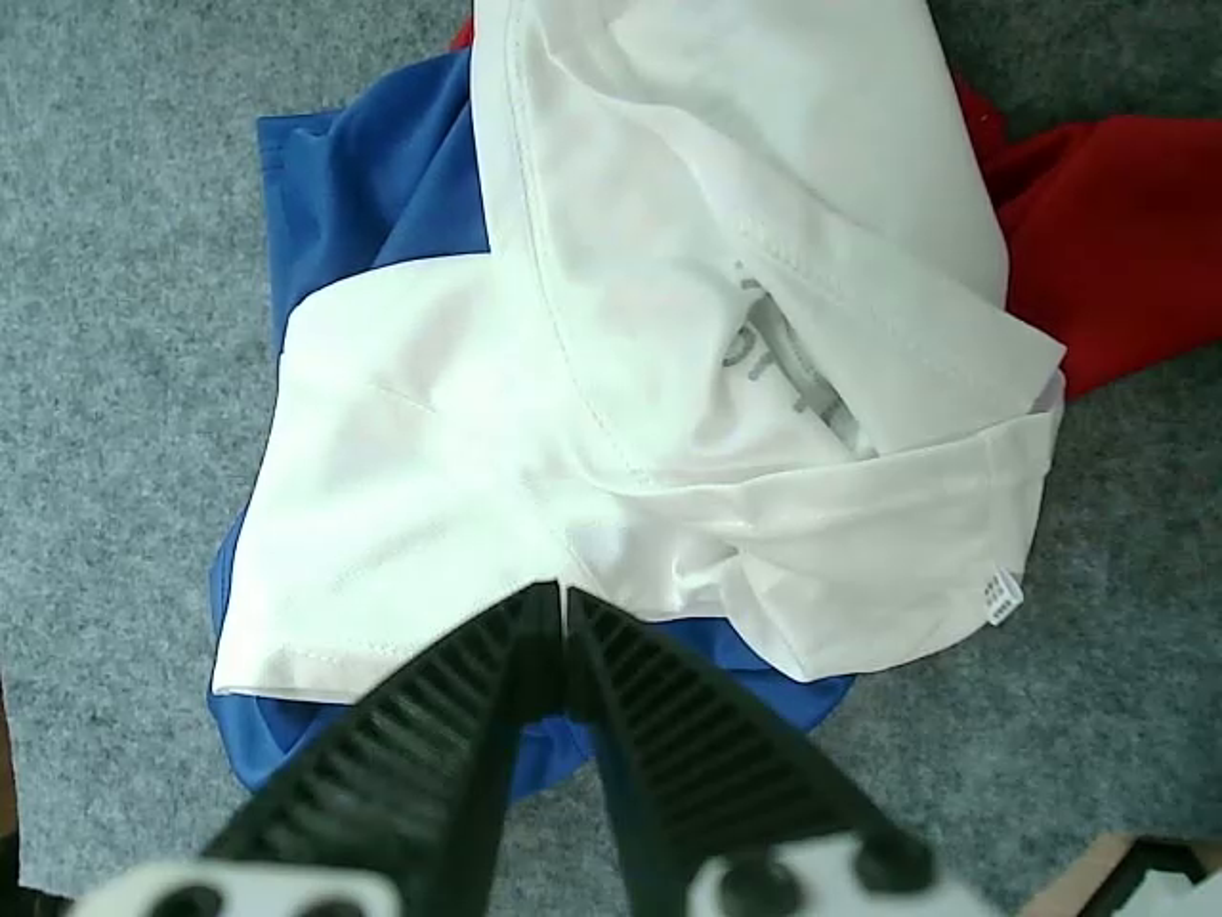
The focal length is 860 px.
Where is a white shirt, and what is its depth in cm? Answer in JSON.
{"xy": [732, 383], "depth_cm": 21.0}
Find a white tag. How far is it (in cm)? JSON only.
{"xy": [1003, 593], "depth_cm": 22.3}
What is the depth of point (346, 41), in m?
0.293
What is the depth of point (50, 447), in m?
0.353
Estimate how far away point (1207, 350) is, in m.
0.226
